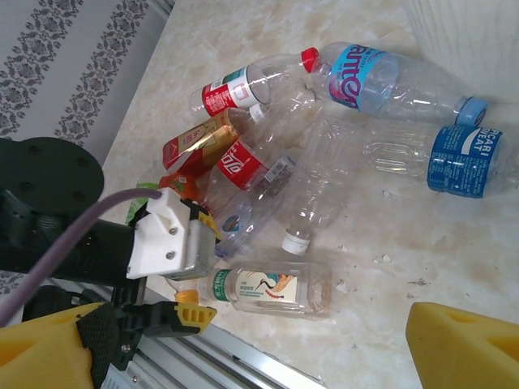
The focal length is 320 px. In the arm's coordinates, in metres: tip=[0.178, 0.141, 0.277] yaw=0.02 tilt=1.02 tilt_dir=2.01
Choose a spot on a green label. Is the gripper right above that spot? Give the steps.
Green label: at (219, 283)
Spot straight below the gripper: (419, 336)
Error right in the image: about -0.202 m
Error up in the image: about 0.063 m
Image right, in the arm's axes = (cos(yaw), sin(yaw)) = (cos(0.02), sin(0.02)) = (1.000, 0.020)
Image up, in the arm's axes = (-sin(yaw), cos(yaw)) = (-0.020, 1.000)
Move = error right * image right + error up * image up = -0.202 * (1.000, 0.020) + 0.063 * (-0.020, 1.000) = (-0.203, 0.059) m
Goal = tip + move = (0.178, 0.141) + (-0.203, 0.059) = (-0.025, 0.200) m
Distance to move = sqrt((-0.203)^2 + 0.059^2) = 0.211 m
Lined up (within 0.02 m)? 0.211 >= 0.02, so no
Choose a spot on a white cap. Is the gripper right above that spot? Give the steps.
White cap: at (294, 245)
Spot straight below the gripper: (419, 336)
Error right in the image: about -0.113 m
Error up in the image: about 0.102 m
Image right, in the arm's axes = (cos(yaw), sin(yaw)) = (cos(0.02), sin(0.02)) = (1.000, 0.020)
Image up, in the arm's axes = (-sin(yaw), cos(yaw)) = (-0.020, 1.000)
Move = error right * image right + error up * image up = -0.113 * (1.000, 0.020) + 0.102 * (-0.020, 1.000) = (-0.115, 0.100) m
Goal = tip + move = (0.178, 0.141) + (-0.115, 0.100) = (0.063, 0.241) m
Distance to move = sqrt((-0.115)^2 + 0.100^2) = 0.152 m
Lined up (within 0.02 m)? 0.152 >= 0.02, so no
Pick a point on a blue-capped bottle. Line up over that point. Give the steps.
Blue-capped bottle: at (383, 84)
Spot straight below the gripper: (419, 336)
Error right in the image: about 0.024 m (measured parallel to the ground, though from here the point appears left of the landing spot)
Error up in the image: about 0.249 m
Image right, in the arm's axes = (cos(yaw), sin(yaw)) = (cos(0.02), sin(0.02)) = (1.000, 0.020)
Image up, in the arm's axes = (-sin(yaw), cos(yaw)) = (-0.020, 1.000)
Move = error right * image right + error up * image up = 0.024 * (1.000, 0.020) + 0.249 * (-0.020, 1.000) = (0.019, 0.249) m
Goal = tip + move = (0.178, 0.141) + (0.019, 0.249) = (0.197, 0.390) m
Distance to move = sqrt(0.019^2 + 0.249^2) = 0.250 m
Already lined up (within 0.02 m)? 0.250 >= 0.02, so no
